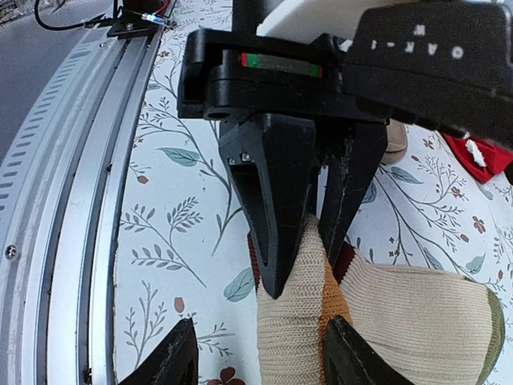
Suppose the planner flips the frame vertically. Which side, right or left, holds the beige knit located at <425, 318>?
right
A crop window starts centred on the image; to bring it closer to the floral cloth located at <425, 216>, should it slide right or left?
right
